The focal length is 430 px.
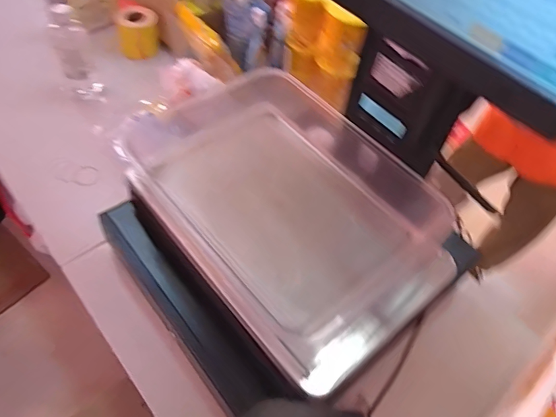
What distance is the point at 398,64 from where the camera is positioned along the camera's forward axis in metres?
0.488

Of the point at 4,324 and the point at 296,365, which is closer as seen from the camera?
the point at 296,365

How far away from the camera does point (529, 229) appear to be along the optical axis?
1213 millimetres

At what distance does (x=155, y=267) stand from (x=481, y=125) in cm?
87.9

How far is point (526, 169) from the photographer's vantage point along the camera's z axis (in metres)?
1.086

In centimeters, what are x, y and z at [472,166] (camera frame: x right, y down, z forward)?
(54.4, -11.7, 119.6)

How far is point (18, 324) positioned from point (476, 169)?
143.5 cm

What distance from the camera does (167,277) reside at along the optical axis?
0.597m

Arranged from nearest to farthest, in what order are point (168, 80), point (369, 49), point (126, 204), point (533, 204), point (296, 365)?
point (296, 365), point (369, 49), point (126, 204), point (168, 80), point (533, 204)

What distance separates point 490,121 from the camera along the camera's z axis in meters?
1.061

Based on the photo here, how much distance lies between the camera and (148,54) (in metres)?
0.940

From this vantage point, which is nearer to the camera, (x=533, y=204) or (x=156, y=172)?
(x=156, y=172)

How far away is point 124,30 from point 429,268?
77.7cm

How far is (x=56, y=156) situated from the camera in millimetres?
849

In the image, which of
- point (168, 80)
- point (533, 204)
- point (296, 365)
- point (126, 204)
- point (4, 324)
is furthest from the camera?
point (4, 324)

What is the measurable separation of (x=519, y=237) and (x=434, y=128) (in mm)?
907

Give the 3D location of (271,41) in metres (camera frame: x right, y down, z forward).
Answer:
(-0.013, -0.333, 0.856)

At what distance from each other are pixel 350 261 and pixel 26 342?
1174 millimetres

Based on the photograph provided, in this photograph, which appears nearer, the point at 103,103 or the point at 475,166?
the point at 103,103

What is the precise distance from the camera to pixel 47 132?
0.878 m

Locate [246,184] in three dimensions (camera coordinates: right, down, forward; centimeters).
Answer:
(-4.3, -3.2, 57.8)

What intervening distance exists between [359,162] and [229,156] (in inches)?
7.27

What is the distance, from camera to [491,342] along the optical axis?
67.6cm
